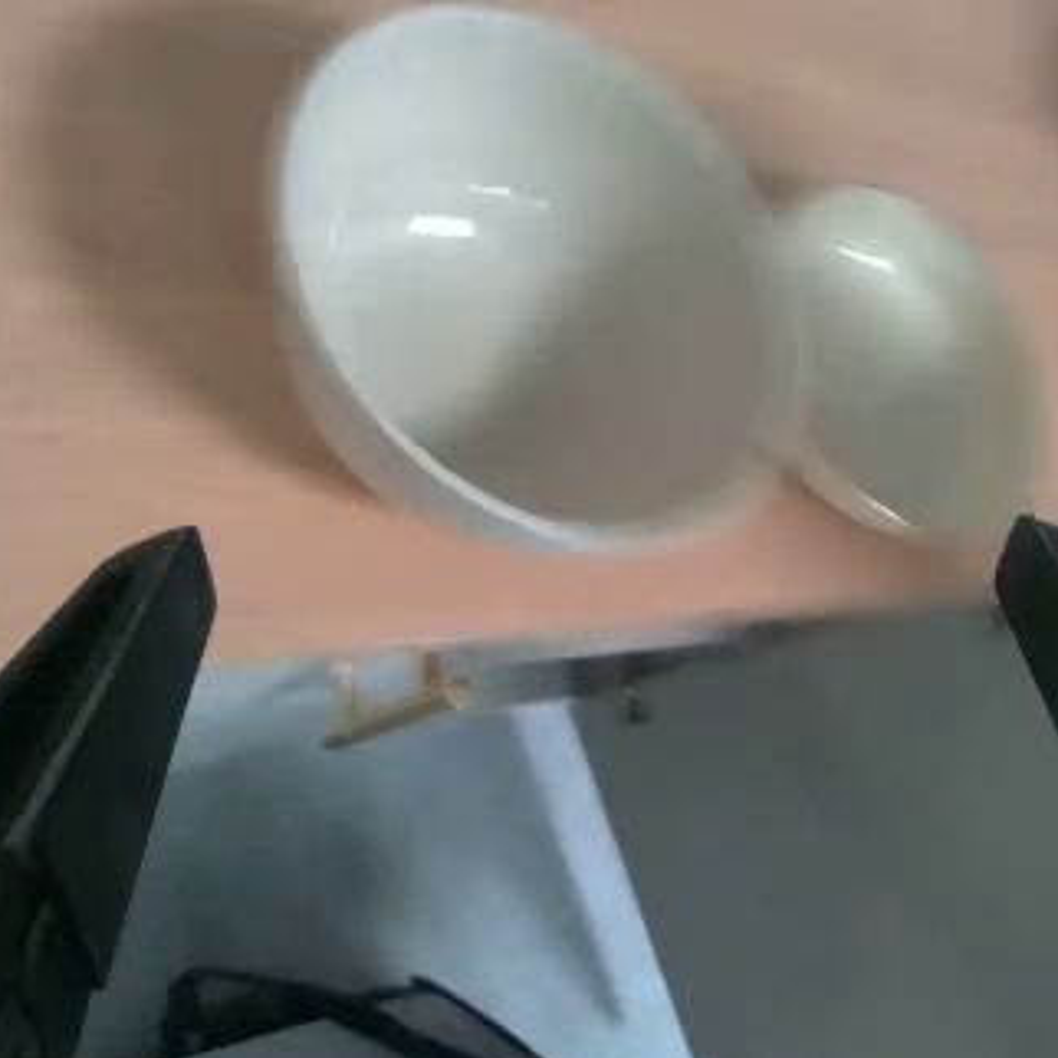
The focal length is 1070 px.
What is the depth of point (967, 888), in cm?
71.7
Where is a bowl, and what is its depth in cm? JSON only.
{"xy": [924, 425], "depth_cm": 42.7}
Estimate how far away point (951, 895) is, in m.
0.728
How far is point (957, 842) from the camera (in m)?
0.713
